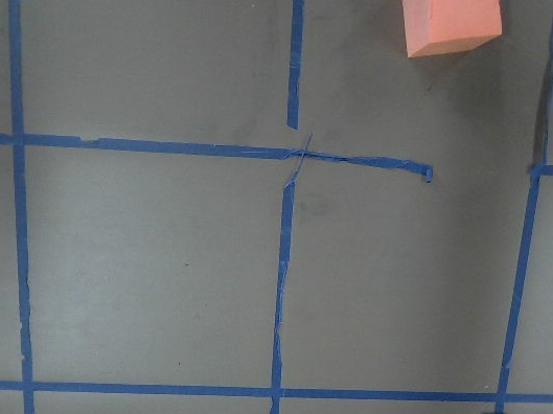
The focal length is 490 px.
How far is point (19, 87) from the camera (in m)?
0.425
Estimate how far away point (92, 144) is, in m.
0.440
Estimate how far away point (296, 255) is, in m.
0.472
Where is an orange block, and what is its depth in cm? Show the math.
Position in the image: (440, 26)
Opposite edges: (404, 29), (500, 18)
Apparent size = √((500 − 404)² + (29 − 18)²) = 97 px
Actual size ≈ 7.9 cm
Depth = focal length × actual size ÷ apparent size = 490 × 7.9 ÷ 97 = 39.9 cm
